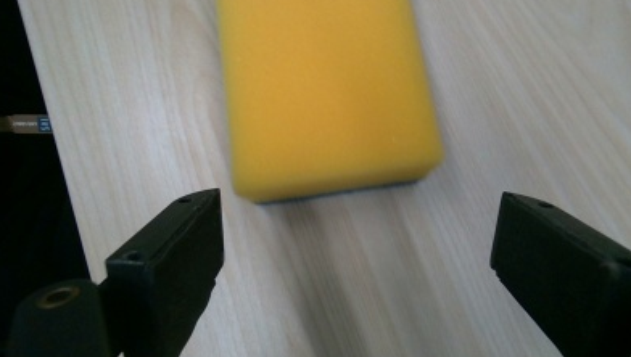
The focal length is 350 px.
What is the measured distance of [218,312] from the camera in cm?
14.0

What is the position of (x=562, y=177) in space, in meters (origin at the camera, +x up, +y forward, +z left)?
(0.000, 0.144, -0.104)

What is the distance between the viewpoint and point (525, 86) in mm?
152

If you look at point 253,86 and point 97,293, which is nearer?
point 97,293

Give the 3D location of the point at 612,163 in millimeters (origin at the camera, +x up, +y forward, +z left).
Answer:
(6, 144, -126)

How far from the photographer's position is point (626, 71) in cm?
15.1

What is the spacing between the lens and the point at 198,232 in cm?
8.0

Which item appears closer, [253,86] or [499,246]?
[499,246]

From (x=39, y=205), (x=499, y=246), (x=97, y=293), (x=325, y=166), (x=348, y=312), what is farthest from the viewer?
(x=39, y=205)

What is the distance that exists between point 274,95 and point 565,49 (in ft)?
0.44

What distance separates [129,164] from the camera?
0.15m

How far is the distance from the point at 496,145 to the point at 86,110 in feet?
0.59

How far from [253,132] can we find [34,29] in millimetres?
130

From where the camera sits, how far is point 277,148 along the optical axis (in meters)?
0.12

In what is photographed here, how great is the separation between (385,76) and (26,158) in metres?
0.26

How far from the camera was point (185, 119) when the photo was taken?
155 mm

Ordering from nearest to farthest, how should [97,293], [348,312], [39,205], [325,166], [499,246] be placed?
[97,293] → [499,246] → [325,166] → [348,312] → [39,205]

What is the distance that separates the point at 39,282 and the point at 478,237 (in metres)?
0.26

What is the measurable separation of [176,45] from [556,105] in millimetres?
172

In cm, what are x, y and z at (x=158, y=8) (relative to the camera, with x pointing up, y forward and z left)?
(8.0, 16.7, 7.4)

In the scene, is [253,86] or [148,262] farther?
[253,86]

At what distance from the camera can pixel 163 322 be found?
65 mm

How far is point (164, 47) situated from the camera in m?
0.16
